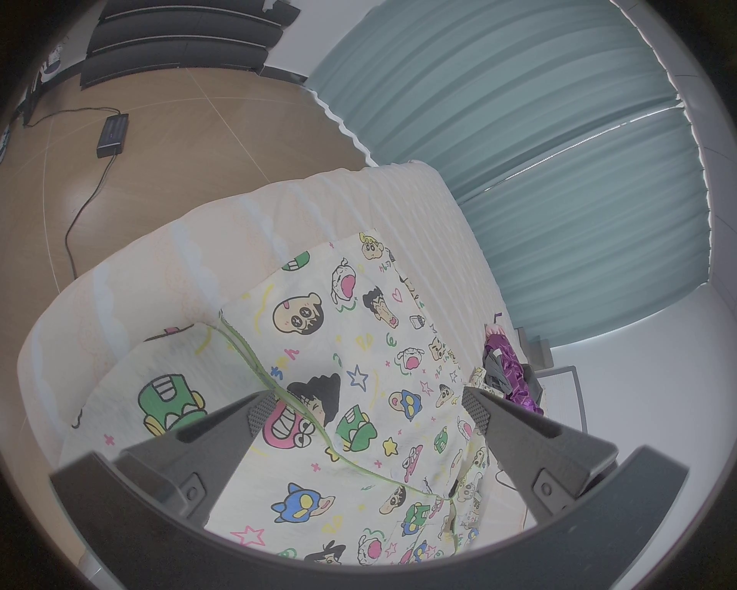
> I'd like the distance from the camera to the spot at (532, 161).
About 90.8 cm.
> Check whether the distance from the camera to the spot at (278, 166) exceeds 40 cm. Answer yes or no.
Yes.
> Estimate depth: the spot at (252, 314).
About 14.0 cm.
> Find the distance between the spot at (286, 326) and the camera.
About 15.9 cm.
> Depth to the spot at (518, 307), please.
About 156.4 cm.
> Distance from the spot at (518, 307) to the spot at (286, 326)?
About 202.4 cm.
